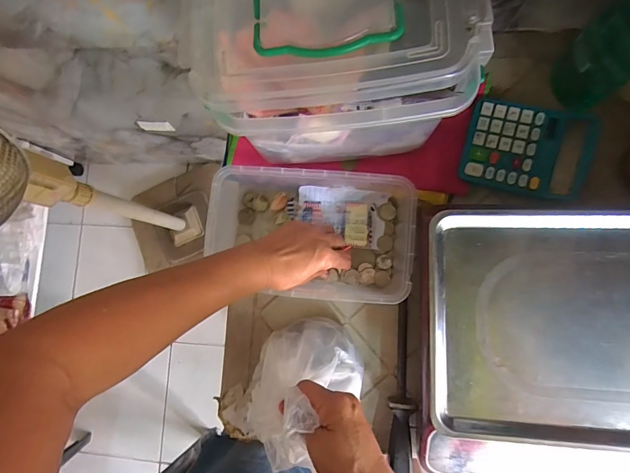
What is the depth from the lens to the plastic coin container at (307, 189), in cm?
48.0
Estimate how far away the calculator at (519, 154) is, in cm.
47.3
